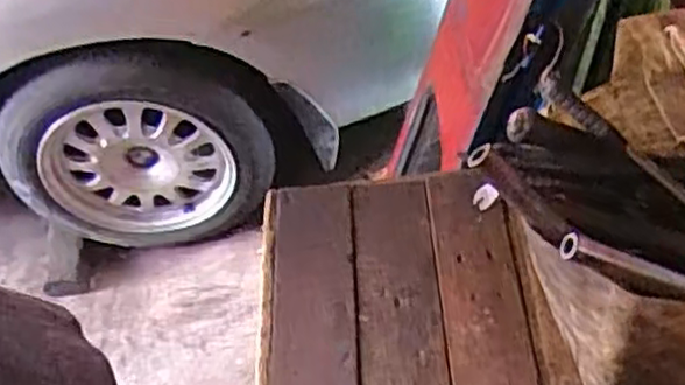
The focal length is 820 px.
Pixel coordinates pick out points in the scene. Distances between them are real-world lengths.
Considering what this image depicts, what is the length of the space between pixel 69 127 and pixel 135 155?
143mm

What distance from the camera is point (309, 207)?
41.72 inches

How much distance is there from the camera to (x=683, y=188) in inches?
31.92

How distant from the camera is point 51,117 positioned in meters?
1.656

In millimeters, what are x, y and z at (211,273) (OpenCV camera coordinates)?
(-295, 184, 1913)

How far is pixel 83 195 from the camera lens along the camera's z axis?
1.838m

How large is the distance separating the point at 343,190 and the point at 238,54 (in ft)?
2.209

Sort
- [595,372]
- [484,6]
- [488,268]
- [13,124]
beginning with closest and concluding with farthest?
[595,372] < [488,268] < [484,6] < [13,124]

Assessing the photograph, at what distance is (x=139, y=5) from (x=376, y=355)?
758 millimetres

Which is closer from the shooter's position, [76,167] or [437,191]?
[437,191]

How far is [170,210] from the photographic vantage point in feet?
6.217

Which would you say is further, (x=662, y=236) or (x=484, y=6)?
(x=484, y=6)

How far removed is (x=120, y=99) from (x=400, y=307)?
89.7 centimetres

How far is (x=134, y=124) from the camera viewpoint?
1.689 meters

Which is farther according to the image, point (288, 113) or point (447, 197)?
point (288, 113)

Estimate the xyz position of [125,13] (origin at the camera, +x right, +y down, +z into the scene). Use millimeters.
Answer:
(-353, -292, 1391)

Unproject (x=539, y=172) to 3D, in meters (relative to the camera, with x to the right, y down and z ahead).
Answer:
(0.196, -0.020, 0.805)

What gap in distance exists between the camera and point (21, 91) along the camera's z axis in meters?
1.602

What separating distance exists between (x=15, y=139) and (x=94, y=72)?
0.887 ft

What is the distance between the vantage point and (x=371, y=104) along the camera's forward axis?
183.3 cm

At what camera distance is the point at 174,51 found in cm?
161.2

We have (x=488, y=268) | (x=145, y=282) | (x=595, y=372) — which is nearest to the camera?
(x=595, y=372)

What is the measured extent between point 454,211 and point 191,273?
104.6cm
